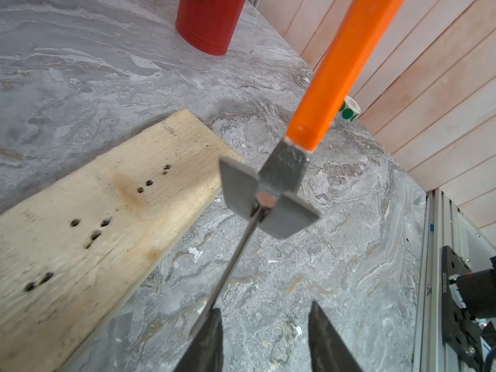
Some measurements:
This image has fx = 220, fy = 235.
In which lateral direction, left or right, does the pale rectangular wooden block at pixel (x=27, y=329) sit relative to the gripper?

For the pale rectangular wooden block at pixel (x=27, y=329), it's left.

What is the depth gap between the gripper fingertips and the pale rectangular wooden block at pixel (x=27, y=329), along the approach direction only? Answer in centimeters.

0.5 cm in the pointing direction.

